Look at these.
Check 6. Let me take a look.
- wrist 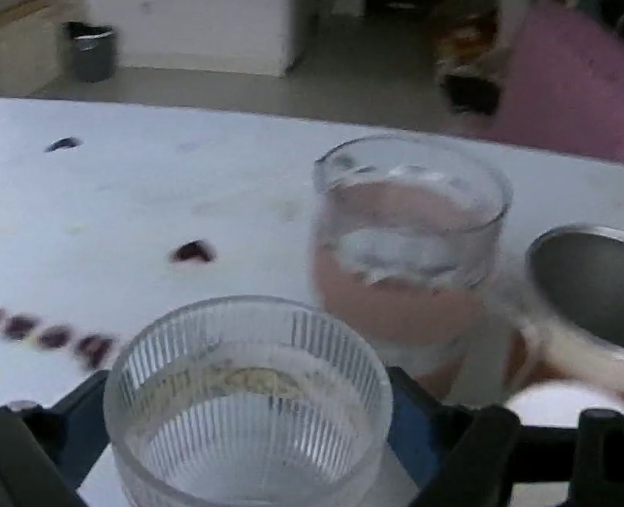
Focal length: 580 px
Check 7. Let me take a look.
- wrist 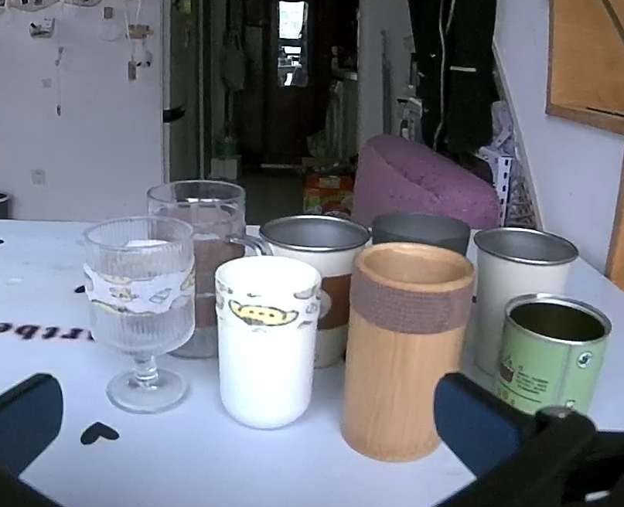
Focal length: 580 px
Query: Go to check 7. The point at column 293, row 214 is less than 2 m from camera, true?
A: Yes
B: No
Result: B
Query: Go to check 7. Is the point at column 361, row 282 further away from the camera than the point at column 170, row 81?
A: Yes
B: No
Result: B
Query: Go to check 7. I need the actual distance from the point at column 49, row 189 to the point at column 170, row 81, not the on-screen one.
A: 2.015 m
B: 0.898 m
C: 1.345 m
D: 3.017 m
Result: B
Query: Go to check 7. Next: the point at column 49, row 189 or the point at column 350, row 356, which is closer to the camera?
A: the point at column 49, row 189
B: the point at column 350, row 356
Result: B
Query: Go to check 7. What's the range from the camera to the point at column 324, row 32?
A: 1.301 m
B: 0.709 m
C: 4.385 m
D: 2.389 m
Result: C
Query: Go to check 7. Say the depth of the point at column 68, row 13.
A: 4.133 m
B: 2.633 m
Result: B
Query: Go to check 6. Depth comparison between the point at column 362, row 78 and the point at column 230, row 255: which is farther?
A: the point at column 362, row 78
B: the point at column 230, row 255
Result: A
